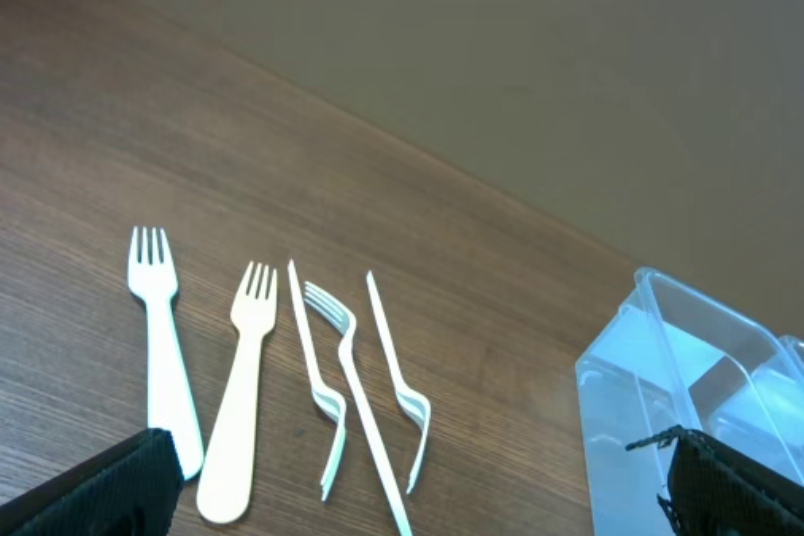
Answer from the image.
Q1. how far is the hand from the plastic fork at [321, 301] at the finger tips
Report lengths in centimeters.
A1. 26.1

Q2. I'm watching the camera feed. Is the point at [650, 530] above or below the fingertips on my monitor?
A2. below

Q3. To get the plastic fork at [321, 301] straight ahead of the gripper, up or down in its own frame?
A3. down

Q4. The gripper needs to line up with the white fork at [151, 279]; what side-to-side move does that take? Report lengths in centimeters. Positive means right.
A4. -15.8

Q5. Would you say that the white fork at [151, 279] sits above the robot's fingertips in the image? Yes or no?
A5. yes

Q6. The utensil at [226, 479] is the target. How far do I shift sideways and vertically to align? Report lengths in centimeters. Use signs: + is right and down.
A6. -9.1, +11.5

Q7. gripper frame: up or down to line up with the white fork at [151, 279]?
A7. down

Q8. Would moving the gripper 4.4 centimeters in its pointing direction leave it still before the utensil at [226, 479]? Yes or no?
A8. yes

